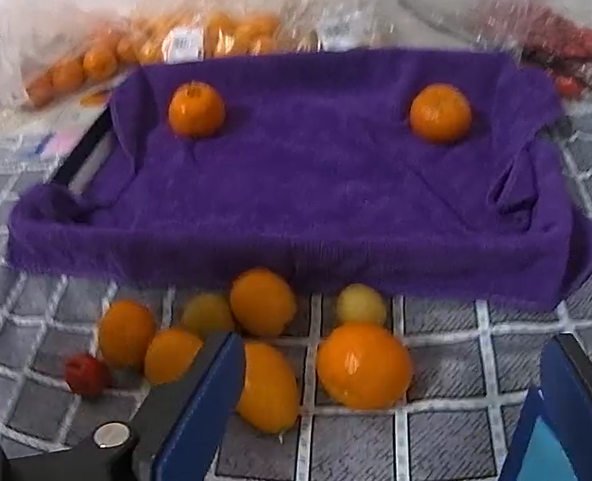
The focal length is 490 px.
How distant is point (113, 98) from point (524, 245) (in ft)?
1.108

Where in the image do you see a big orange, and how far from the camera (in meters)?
(365, 365), 0.194 meters

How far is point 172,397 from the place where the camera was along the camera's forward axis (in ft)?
0.291

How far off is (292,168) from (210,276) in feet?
0.338

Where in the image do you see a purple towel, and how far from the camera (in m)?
(319,188), 0.310 m

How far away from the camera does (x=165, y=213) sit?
0.319 meters

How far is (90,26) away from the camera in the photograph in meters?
0.467

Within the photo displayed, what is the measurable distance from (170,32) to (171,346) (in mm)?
367

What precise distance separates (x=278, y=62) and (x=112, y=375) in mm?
272

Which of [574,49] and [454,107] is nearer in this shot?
[454,107]

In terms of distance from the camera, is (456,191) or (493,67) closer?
(456,191)

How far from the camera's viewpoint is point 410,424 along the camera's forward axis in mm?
201

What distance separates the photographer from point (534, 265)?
21.3cm

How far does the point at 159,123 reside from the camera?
398 millimetres

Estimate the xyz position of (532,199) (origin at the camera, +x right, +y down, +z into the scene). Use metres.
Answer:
(0.128, -0.022, 0.244)

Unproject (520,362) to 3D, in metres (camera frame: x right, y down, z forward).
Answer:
(0.101, 0.058, 0.204)

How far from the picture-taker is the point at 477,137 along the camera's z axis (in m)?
0.318

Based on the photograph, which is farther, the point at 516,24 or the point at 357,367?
the point at 516,24

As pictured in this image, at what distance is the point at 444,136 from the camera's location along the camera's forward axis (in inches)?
12.15
